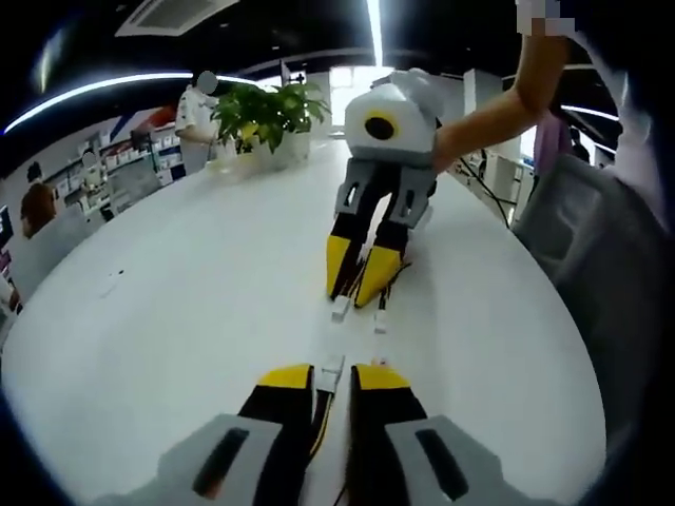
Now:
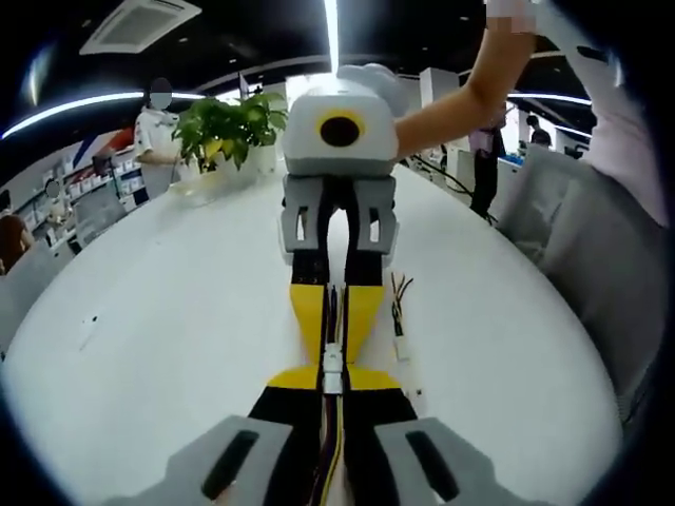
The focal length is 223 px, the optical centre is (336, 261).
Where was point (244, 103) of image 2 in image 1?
[281, 91]
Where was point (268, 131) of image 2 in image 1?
[303, 119]
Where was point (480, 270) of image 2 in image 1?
[483, 266]
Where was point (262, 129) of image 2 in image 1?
[298, 116]
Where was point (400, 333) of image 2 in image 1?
[384, 309]
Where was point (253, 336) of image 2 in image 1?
[255, 294]
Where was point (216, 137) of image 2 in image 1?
[254, 121]
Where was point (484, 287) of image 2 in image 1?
[482, 282]
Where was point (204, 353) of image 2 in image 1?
[210, 303]
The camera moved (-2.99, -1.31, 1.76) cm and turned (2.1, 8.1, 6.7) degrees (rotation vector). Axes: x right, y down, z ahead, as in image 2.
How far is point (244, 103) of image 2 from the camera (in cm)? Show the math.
Match in image 1: (281, 91)
Lens distortion: too large to triangulate
Estimated depth ≈ 47.7 cm
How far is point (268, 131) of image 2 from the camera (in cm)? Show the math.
Match in image 1: (303, 119)
Lens distortion: too large to triangulate
Estimated depth ≈ 56.0 cm
